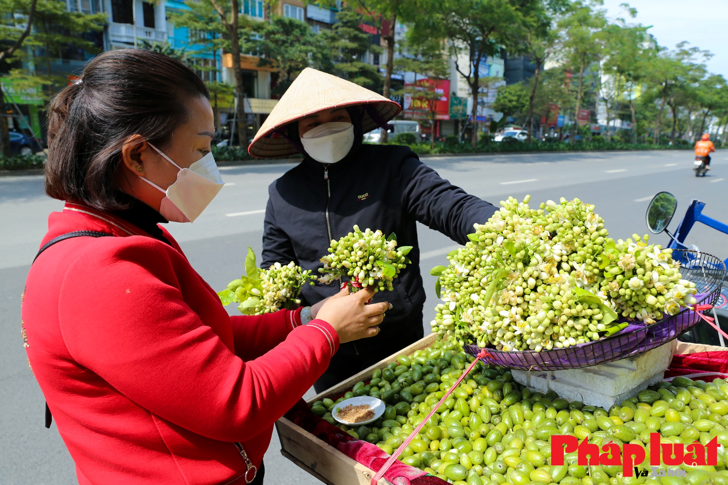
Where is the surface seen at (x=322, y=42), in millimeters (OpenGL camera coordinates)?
(-2512, 12187, -28578)

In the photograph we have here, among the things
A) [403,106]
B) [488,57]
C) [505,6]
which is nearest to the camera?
[505,6]

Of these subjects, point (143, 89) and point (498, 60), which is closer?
point (143, 89)

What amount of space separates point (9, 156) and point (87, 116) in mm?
18030

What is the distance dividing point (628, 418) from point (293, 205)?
1.56 m

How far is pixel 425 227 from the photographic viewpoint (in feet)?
25.4

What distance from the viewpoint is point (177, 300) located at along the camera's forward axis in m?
0.96

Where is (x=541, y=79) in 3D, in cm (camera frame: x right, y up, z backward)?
(1378, 1271, -3650)

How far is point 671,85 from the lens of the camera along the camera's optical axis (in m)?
41.2

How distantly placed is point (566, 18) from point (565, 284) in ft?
108

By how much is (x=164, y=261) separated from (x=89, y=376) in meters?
0.28

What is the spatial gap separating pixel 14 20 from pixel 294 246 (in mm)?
19730

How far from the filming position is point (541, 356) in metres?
1.45

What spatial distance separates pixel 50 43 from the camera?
18.5 meters

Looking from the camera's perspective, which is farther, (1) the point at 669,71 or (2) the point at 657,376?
(1) the point at 669,71

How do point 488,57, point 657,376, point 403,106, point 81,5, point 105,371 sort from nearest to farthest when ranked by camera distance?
point 105,371
point 657,376
point 81,5
point 403,106
point 488,57

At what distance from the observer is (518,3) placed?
21016mm

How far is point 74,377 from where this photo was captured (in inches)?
38.4

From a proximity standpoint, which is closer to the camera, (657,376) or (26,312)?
(26,312)

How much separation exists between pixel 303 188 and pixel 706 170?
19530 millimetres

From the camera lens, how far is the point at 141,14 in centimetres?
2645

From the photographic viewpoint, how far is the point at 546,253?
4.88 ft

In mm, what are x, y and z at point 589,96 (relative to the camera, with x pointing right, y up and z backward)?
(24708, 16009, -51531)
